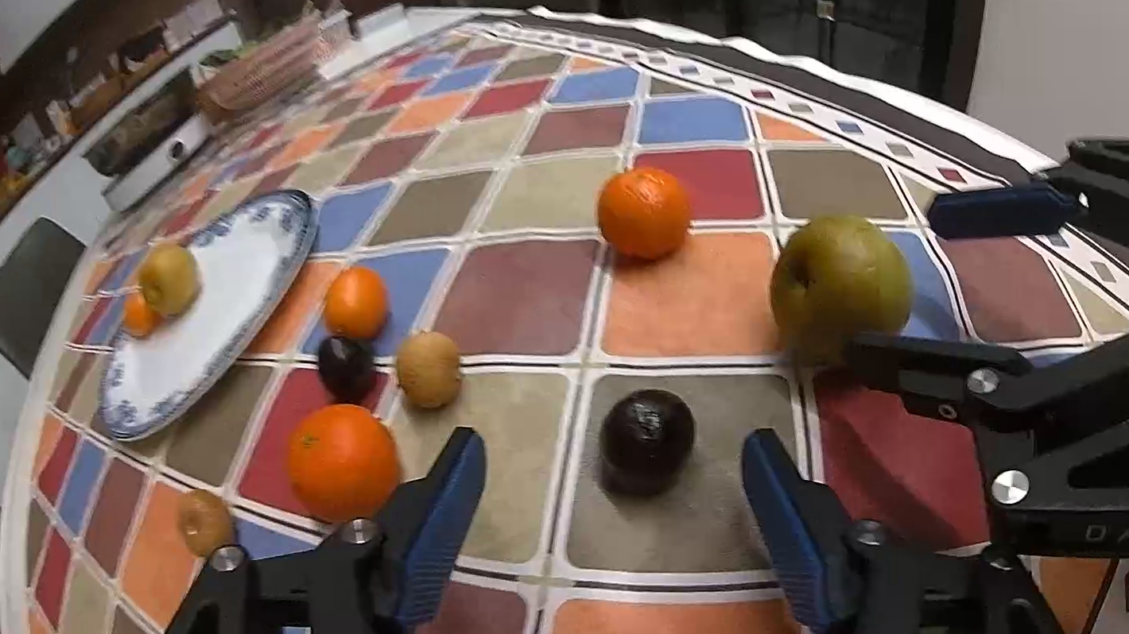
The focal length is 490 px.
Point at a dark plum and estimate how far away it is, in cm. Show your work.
Location: (646, 442)
Opposite edges: (599, 444), (694, 444)
Size in the image = 694 - 599 = 95 px
Actual size ≈ 2.7 cm
Distance = focal length × actual size / size in the image = 490 × 2.7 / 95 = 13.9 cm
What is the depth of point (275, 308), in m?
0.228
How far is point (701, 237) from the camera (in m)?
0.212
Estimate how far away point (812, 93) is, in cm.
30.6
